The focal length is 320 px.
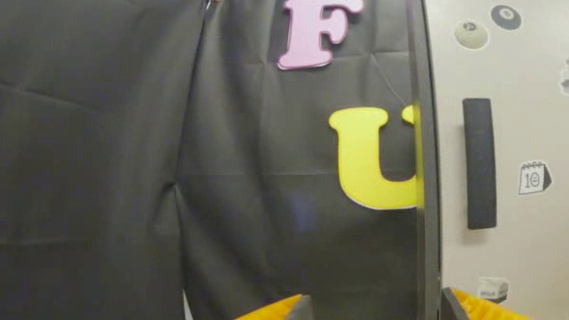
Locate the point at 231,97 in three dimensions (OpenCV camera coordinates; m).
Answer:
(-0.198, -0.250, 1.092)

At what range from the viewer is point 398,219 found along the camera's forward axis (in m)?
0.84

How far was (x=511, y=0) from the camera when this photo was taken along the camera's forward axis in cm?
27.5

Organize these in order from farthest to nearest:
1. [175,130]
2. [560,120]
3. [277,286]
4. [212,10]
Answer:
1. [212,10]
2. [175,130]
3. [277,286]
4. [560,120]

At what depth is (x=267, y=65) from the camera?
42.61 inches

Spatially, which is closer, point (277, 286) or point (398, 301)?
point (398, 301)

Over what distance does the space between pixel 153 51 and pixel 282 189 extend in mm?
717

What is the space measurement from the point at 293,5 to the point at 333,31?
236 millimetres

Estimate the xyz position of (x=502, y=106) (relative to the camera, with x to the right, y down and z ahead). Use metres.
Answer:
(0.241, -0.067, 0.278)

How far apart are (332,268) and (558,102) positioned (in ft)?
2.70

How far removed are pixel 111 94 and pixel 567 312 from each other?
116.2 cm

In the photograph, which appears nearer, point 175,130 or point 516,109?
point 516,109

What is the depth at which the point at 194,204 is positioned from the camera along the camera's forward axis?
41.66 inches

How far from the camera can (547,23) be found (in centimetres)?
24.6

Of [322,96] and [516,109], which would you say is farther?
[322,96]

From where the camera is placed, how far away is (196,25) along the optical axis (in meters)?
1.20

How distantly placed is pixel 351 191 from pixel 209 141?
530 mm

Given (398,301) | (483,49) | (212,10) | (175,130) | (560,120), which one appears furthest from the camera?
(212,10)

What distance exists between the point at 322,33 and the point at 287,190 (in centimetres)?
64.3

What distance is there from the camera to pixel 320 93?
0.99 meters

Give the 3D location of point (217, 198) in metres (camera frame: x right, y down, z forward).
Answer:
(-0.235, 0.149, 1.042)

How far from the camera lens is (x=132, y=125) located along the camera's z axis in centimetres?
92.1

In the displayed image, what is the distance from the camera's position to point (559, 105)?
0.24 m
